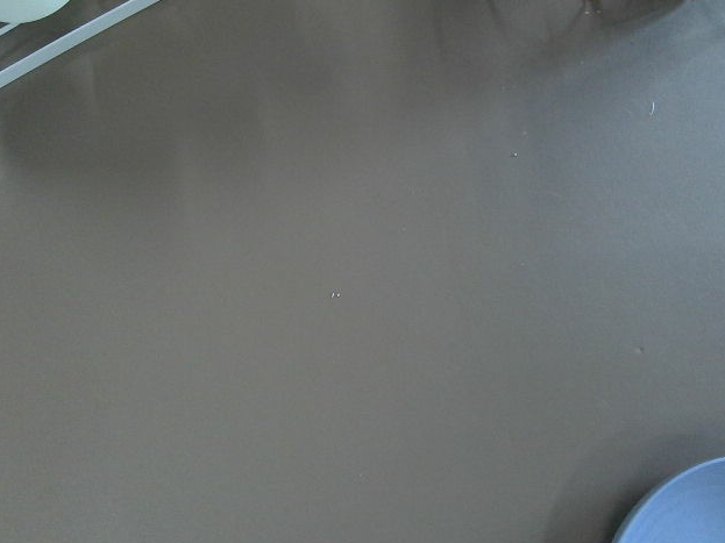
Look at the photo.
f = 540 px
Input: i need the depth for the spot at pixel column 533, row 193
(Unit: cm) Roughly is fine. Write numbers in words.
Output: Forty-two centimetres
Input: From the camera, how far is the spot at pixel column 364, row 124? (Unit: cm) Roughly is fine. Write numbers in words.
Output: Forty centimetres
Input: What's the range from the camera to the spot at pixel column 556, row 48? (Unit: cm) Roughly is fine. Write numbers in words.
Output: Forty-two centimetres
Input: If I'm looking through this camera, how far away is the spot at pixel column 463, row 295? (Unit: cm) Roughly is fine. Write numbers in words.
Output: Forty-one centimetres
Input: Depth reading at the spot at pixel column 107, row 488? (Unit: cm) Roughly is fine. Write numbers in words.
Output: Thirty-seven centimetres
